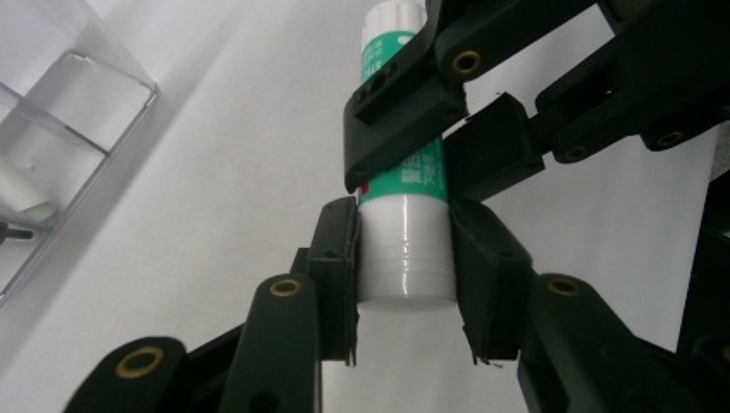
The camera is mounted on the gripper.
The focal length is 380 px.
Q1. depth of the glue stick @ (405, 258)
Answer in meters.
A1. Roughly 0.077 m from the viewpoint.

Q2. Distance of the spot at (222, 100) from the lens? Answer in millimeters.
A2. 188 mm.

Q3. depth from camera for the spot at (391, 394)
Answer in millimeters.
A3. Estimated at 149 mm.

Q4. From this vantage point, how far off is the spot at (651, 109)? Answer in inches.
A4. Maybe 3.3 in.

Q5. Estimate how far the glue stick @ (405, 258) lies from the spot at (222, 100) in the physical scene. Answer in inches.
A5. It comes to 5.9 in.

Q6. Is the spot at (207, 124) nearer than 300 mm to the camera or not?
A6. yes

